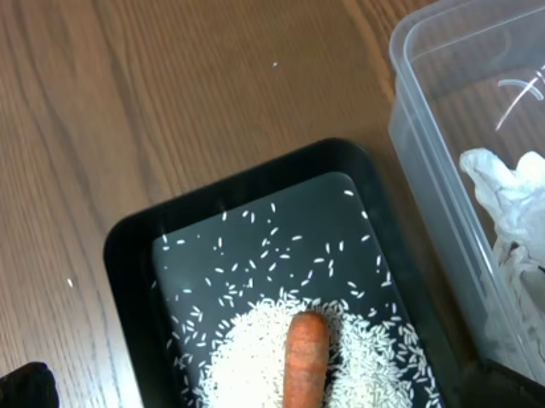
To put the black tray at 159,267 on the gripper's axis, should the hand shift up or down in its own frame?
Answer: down
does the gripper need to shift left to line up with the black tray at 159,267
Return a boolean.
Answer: true
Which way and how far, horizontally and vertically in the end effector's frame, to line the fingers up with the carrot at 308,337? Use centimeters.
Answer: right: 3 centimeters, down: 10 centimeters
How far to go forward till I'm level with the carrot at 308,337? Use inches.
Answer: 6 inches
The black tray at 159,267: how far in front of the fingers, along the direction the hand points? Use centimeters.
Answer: 20 centimeters
